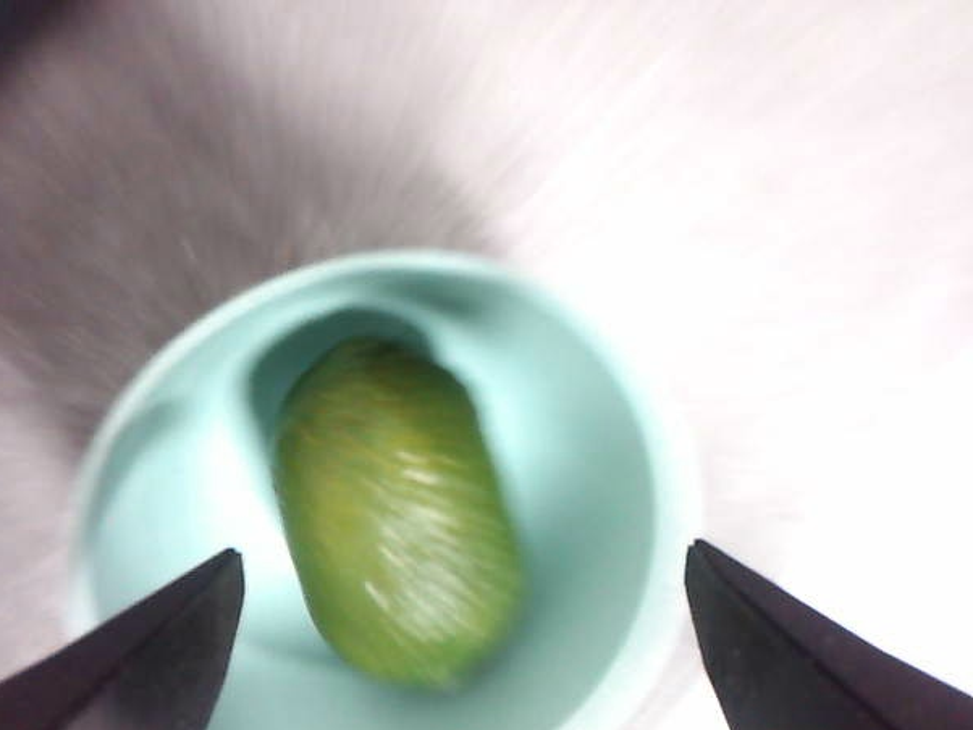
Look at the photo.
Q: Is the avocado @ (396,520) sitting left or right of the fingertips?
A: Left.
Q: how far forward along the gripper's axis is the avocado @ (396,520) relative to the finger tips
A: 2.4 cm.
